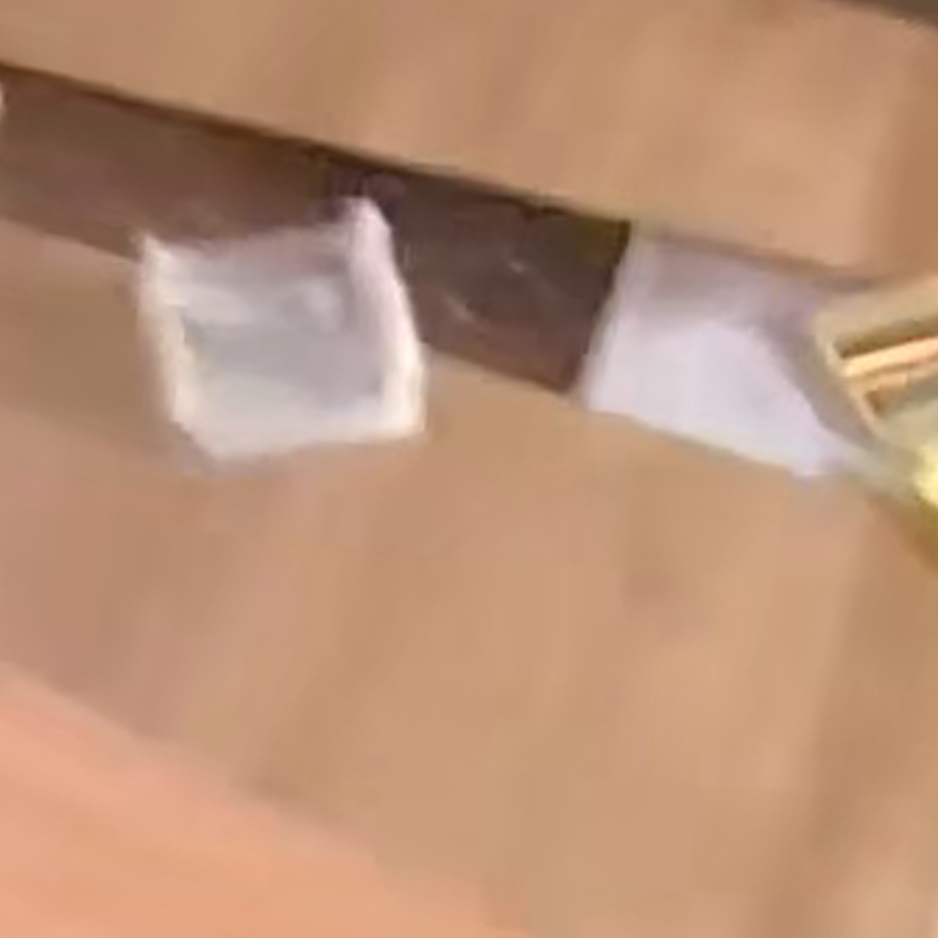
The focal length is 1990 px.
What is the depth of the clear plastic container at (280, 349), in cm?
84.2
